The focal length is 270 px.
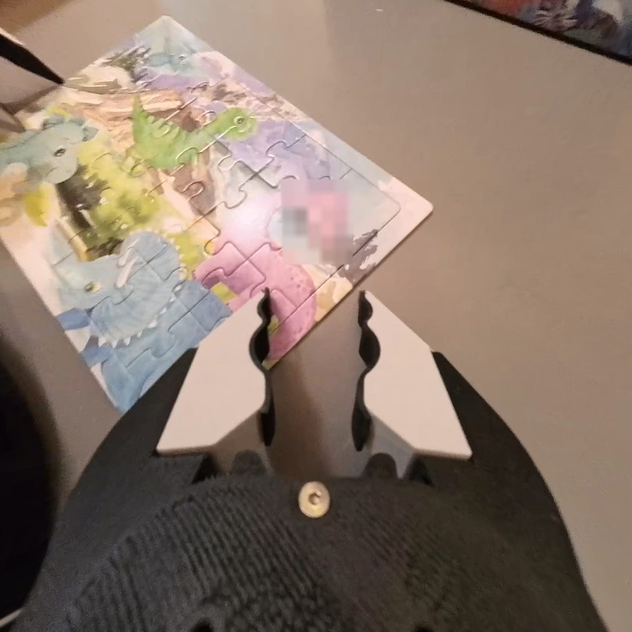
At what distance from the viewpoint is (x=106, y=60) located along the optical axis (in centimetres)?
22.9

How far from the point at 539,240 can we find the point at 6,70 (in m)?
0.446

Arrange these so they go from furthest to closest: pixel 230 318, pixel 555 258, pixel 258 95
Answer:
1. pixel 258 95
2. pixel 555 258
3. pixel 230 318

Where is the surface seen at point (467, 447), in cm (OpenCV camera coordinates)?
(3.6, 3.1, 6.3)

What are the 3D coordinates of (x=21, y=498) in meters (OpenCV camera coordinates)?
(-0.149, 0.092, 0.134)

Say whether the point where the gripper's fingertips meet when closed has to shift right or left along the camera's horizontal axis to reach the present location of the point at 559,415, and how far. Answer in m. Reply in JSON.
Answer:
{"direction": "right", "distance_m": 0.120}

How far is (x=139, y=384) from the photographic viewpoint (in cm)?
14.9

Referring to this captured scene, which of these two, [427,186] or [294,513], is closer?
[294,513]

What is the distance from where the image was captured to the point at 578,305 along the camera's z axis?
5.69 inches

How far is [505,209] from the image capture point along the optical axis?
0.537 ft

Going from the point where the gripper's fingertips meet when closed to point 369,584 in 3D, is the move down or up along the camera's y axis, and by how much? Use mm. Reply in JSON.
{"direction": "down", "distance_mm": 55}

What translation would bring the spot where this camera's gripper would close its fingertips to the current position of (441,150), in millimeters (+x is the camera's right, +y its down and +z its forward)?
(85, -97, 26)

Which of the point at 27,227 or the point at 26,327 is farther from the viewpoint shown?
the point at 27,227

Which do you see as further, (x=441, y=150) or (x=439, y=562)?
(x=441, y=150)

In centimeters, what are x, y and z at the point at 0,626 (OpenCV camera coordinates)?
(-13.7, 13.5, 11.5)

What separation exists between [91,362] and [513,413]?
232 mm

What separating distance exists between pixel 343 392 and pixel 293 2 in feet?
1.088

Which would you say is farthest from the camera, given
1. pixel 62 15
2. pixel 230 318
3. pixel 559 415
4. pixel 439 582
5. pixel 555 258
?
pixel 62 15

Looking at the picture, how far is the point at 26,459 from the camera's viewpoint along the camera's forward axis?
141mm

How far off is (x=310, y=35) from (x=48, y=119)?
0.223 meters

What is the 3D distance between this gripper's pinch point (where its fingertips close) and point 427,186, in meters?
0.102

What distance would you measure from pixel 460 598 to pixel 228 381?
0.066 m

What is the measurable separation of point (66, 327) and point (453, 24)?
14.07 inches

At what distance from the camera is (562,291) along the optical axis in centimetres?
14.7

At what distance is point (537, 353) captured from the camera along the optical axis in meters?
0.139

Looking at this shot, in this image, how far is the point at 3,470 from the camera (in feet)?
0.447

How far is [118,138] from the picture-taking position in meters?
0.202
